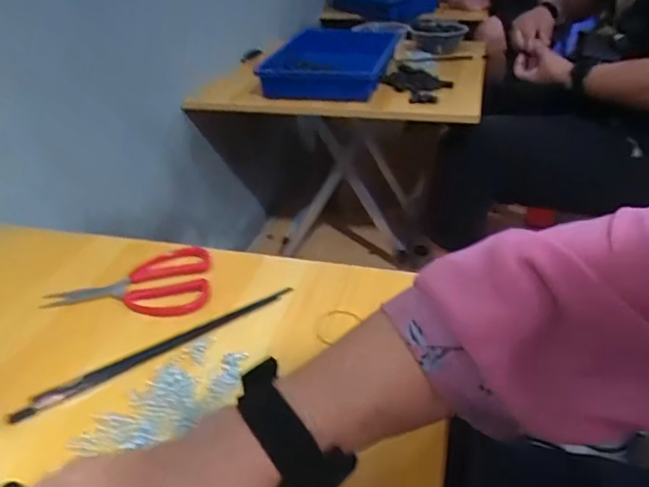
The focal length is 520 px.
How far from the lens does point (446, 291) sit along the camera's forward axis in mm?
275

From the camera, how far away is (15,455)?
36.4 centimetres

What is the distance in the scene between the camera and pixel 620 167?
1306 millimetres

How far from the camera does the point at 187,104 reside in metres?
1.09

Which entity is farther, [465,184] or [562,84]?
[465,184]

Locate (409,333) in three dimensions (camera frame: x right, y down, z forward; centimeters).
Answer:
(4.4, 4.6, 26.5)

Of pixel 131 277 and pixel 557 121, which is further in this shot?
pixel 557 121

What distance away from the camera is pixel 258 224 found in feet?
4.68

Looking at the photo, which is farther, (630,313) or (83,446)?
(83,446)

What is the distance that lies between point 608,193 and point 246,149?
1.09m

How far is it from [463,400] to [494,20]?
1.91m

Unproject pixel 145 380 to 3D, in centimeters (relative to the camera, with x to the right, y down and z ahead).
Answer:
(-14.4, 11.0, 41.6)

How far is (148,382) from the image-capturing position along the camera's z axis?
414mm

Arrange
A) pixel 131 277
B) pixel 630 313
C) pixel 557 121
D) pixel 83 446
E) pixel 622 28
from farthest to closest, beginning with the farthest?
1. pixel 557 121
2. pixel 622 28
3. pixel 131 277
4. pixel 83 446
5. pixel 630 313

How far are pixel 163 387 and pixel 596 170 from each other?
50.03 inches

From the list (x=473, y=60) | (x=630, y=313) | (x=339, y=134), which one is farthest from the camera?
(x=339, y=134)

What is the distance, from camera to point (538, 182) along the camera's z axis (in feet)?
4.67

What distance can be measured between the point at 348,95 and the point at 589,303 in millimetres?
841

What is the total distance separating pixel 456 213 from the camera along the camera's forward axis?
1647 mm

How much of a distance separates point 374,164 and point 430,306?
49.86 inches

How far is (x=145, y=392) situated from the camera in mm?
407

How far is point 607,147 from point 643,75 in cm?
40.5

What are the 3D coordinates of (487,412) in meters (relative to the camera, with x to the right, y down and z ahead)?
(0.088, 0.091, 0.280)
